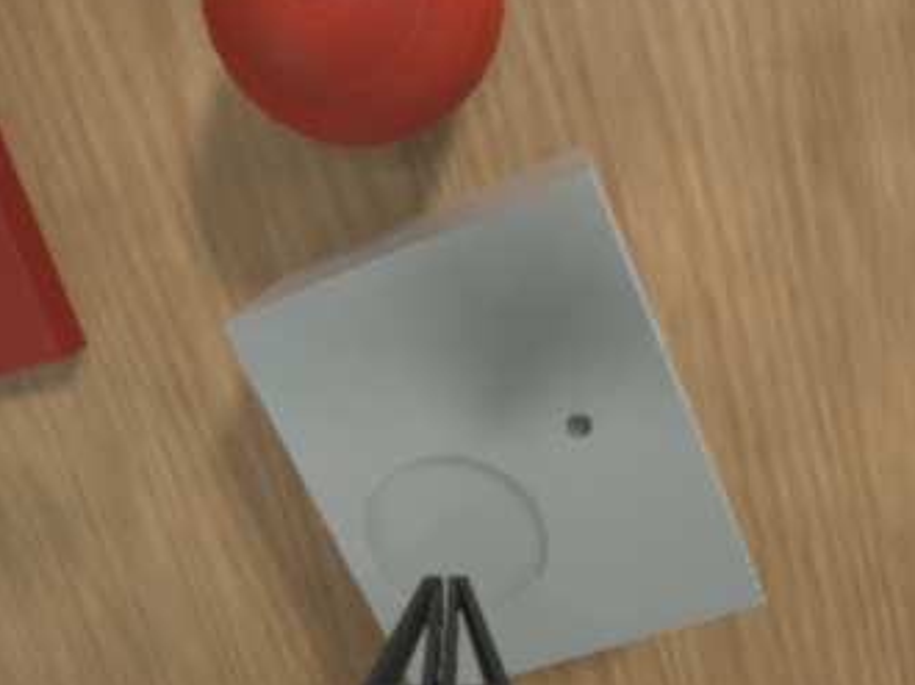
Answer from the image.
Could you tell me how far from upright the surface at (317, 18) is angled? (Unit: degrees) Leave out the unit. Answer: 81
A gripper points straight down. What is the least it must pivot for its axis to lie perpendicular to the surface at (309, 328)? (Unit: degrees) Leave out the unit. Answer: 0
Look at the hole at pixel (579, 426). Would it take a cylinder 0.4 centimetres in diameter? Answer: Yes.
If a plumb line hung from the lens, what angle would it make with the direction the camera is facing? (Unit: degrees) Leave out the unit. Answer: 22
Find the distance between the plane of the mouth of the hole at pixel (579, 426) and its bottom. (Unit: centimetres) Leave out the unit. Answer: 0.7
